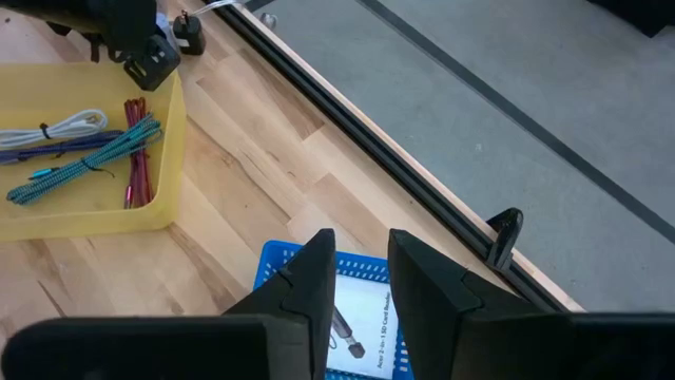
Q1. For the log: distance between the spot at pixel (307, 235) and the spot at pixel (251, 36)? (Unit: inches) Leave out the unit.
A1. 11.8

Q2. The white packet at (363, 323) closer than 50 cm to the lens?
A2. yep

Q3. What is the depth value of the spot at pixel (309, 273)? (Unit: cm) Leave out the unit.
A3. 7.5

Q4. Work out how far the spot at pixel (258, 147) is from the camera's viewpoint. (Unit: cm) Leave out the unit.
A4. 42.8

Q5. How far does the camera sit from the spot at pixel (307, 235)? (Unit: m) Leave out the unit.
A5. 0.388

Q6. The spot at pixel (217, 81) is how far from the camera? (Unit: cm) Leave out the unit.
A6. 46.3

